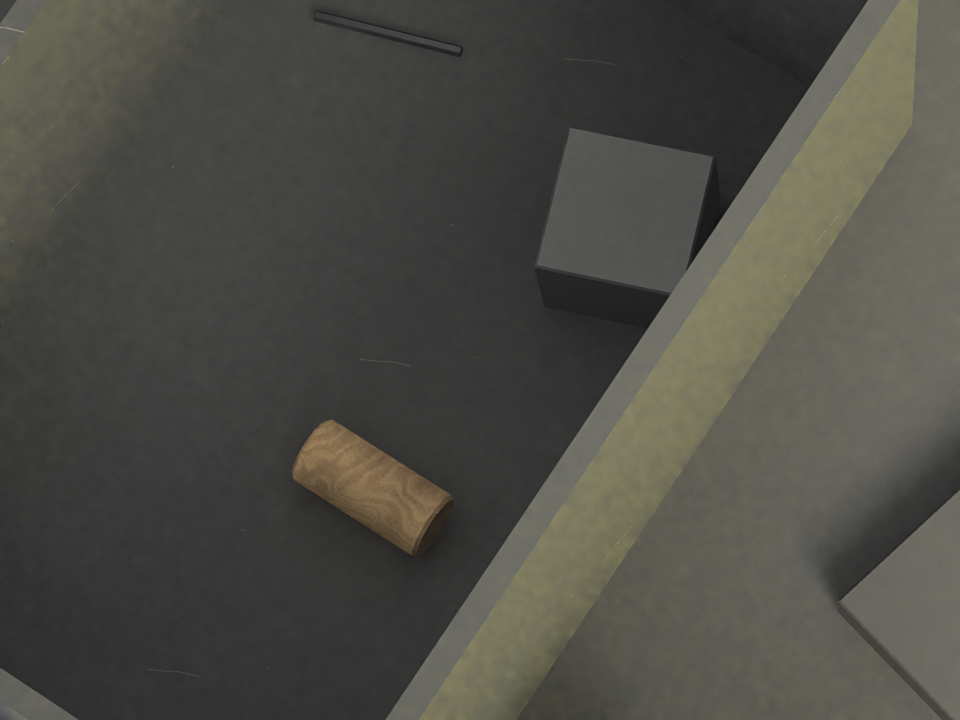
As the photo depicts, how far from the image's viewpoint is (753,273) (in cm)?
143.8

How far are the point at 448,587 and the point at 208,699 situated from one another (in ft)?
0.324

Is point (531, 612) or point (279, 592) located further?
point (279, 592)

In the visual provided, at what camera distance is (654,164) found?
1.506 meters

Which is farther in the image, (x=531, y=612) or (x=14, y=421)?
(x=14, y=421)

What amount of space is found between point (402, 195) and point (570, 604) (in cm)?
18.6

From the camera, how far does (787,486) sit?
5.021 ft

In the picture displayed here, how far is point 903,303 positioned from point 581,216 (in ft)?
0.438

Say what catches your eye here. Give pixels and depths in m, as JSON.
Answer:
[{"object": "block", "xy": [623, 225], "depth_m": 1.501}, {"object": "cylinder", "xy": [372, 487], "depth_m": 1.513}]

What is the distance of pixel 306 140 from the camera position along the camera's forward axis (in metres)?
1.579

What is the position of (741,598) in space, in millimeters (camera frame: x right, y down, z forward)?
(97, 89, 1521)

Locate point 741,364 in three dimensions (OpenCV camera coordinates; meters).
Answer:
(0.097, 0.002, 1.522)

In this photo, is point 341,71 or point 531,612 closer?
point 531,612

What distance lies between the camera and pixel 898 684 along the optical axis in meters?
1.508

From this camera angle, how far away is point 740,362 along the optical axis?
4.978ft

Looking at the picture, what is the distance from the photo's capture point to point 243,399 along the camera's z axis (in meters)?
1.554

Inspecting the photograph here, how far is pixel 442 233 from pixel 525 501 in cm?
11.0

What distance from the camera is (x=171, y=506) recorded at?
1.546m
